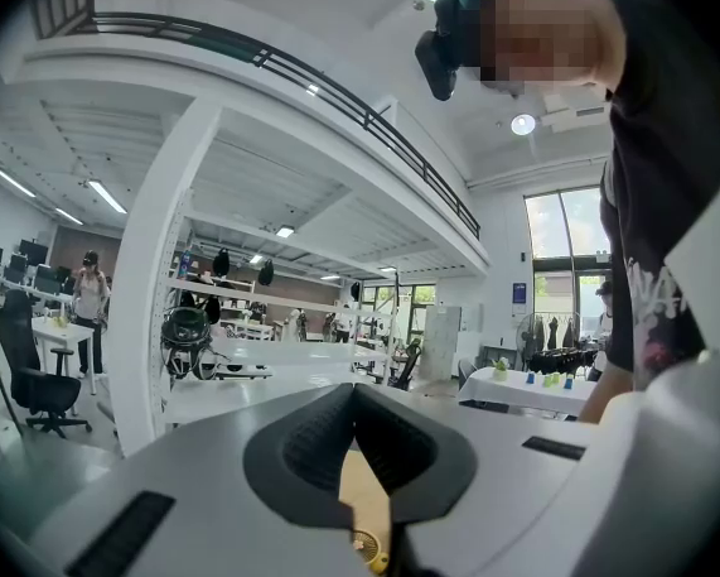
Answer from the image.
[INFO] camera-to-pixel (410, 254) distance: 12.0 ft
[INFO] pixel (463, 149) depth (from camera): 11.8 ft
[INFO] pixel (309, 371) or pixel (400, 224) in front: pixel (309, 371)
